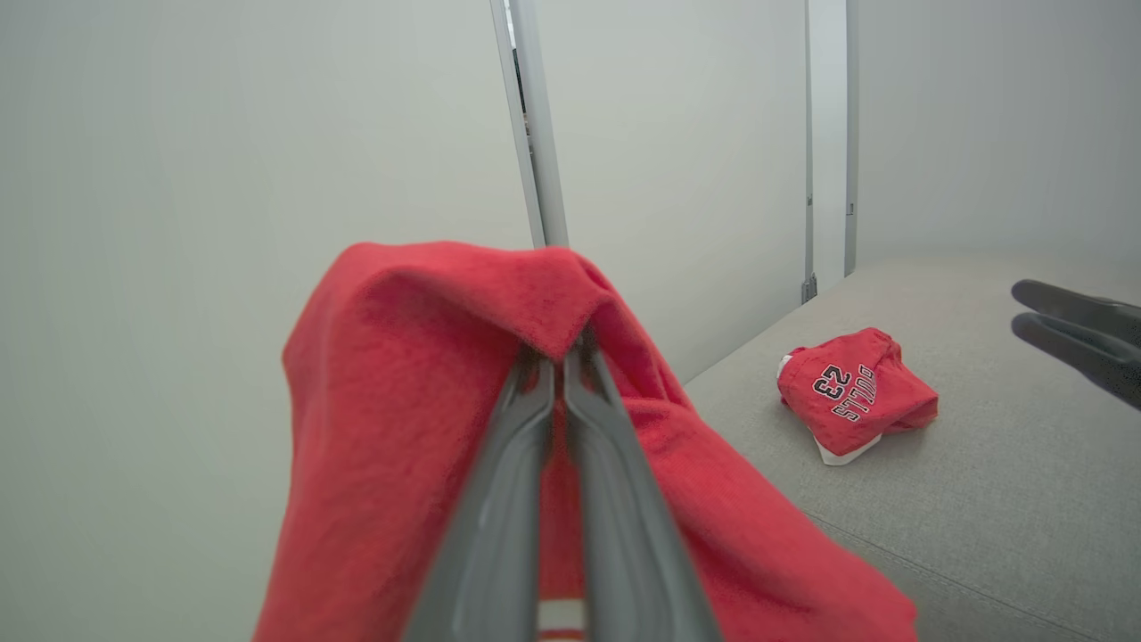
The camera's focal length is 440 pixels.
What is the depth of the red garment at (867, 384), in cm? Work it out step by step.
Real size ≈ 12.6 cm
Endpoints: (793, 411), (909, 370)
Size in the image = sqrt((909 - 793)^2 + (411 - 370)^2) = 123 px
Distance = focal length * real size / size in the image = 440 * 12.6 / 123 = 45.1 cm
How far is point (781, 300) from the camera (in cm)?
136.3
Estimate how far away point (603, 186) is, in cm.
80.8
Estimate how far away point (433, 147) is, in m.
0.605
